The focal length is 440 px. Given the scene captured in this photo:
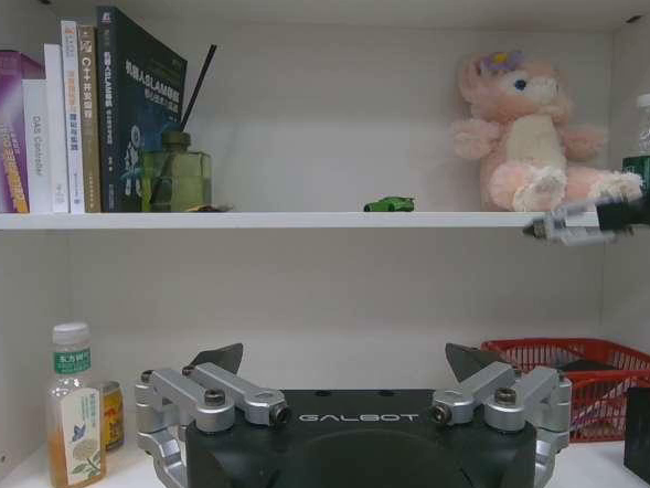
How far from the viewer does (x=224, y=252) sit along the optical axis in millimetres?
761

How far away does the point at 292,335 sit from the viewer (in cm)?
77.7

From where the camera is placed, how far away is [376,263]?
781 mm

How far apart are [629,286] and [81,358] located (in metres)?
0.87

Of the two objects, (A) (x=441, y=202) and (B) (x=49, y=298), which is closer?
(B) (x=49, y=298)

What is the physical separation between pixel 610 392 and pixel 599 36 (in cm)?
61.5

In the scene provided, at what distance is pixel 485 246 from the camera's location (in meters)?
0.80

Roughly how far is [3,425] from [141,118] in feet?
1.49

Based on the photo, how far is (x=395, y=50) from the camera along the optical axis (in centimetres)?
76.1

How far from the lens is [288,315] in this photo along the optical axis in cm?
77.4

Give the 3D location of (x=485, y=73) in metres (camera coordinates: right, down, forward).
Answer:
(0.261, -0.278, 0.711)

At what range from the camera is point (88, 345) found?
0.56 metres

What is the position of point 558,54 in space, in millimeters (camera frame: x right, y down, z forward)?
(420, -340, 782)

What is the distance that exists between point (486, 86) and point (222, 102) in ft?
1.44

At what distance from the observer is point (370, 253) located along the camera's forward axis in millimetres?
780

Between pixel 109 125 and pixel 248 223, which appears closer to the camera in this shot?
pixel 248 223

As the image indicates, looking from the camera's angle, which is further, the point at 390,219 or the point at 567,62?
the point at 567,62
